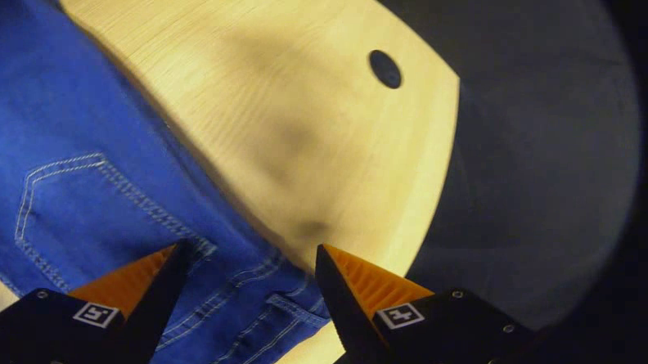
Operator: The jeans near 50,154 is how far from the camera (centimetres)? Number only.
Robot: 9.9
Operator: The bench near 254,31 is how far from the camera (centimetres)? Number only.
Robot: 19.7
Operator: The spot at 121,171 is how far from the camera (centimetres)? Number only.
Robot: 13.2
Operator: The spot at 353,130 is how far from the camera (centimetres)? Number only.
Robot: 24.4
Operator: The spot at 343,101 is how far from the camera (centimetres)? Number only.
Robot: 24.3
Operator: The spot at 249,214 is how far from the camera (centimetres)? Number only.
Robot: 18.5
